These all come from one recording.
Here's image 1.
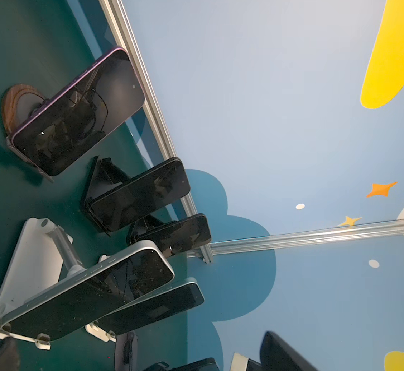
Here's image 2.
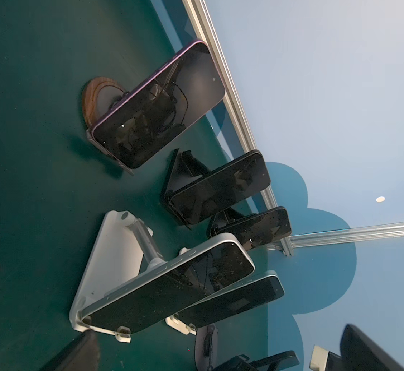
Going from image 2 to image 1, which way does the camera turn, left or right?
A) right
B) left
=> A
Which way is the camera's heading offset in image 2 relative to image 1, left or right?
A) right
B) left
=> B
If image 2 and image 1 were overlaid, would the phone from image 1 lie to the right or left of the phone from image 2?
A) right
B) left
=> B
